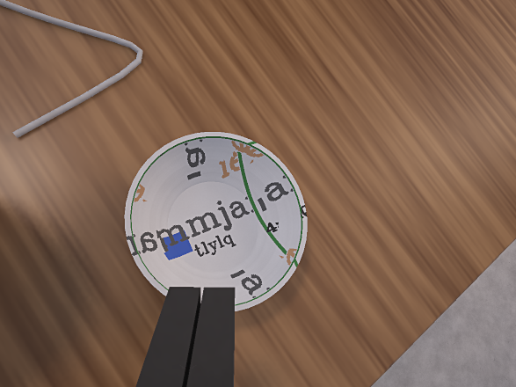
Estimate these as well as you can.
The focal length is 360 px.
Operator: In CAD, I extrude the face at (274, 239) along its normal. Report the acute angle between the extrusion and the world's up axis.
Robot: 47°.
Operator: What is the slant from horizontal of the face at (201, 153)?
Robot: 50°.
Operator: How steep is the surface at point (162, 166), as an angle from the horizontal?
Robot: 54°.
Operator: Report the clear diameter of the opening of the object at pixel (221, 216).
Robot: 86 millimetres.
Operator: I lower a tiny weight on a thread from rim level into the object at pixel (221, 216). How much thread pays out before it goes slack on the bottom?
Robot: 21 millimetres.
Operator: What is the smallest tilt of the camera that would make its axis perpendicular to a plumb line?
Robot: 67°.
